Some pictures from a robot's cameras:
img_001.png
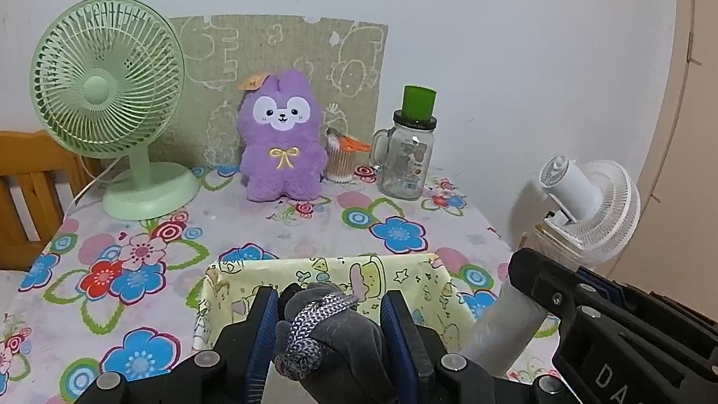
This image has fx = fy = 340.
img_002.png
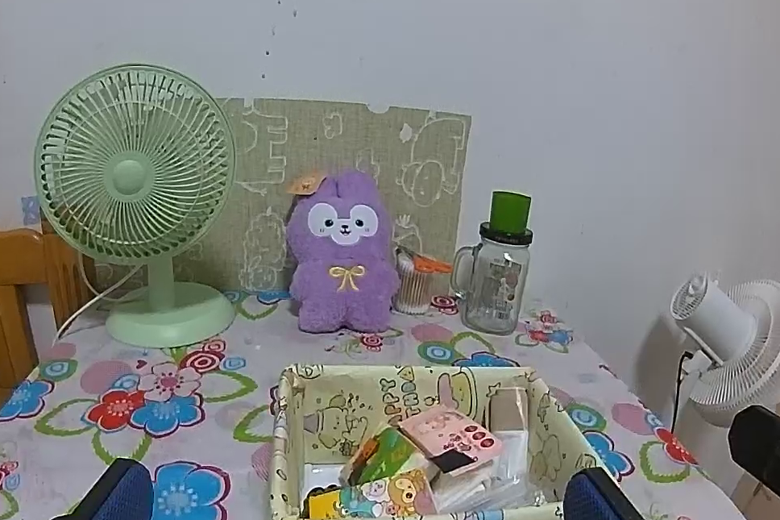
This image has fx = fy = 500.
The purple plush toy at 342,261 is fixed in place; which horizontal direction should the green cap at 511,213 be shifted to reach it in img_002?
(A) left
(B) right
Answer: (A) left
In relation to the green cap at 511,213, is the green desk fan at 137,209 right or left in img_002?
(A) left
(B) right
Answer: (A) left
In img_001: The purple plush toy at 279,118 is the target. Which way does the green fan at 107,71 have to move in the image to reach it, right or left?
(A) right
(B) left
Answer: (A) right
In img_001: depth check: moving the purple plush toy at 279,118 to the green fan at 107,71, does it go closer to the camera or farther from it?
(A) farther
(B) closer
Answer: (B) closer
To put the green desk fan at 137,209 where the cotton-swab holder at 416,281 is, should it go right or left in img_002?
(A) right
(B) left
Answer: (A) right
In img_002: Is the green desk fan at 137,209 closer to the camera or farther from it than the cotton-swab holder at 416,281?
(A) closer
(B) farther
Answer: (A) closer
